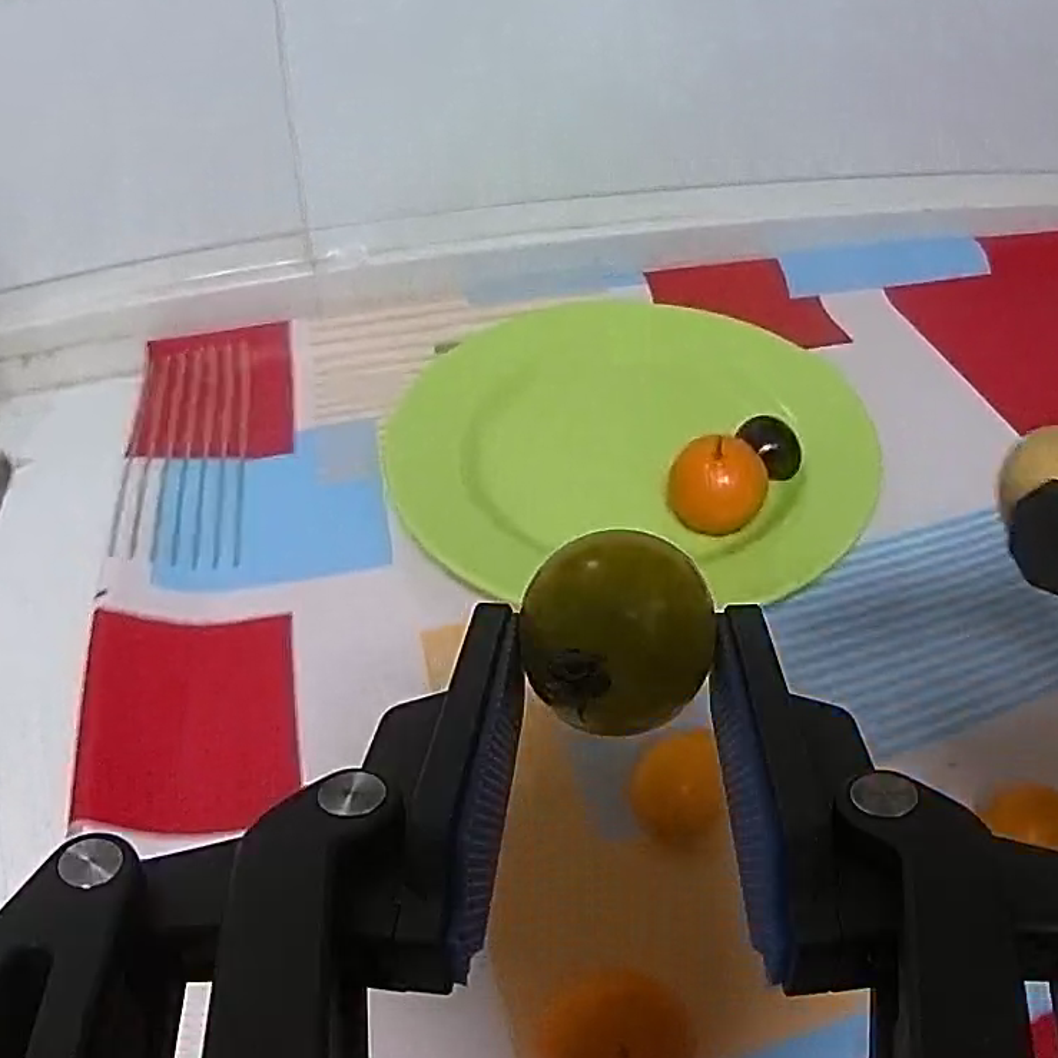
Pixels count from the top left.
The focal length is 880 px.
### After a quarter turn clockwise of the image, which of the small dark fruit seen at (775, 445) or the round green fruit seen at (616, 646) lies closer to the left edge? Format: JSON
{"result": "the round green fruit"}

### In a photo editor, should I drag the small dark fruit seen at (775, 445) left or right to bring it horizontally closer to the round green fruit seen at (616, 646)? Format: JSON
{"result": "left"}

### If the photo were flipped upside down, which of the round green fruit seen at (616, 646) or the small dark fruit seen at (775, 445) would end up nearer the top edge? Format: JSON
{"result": "the round green fruit"}

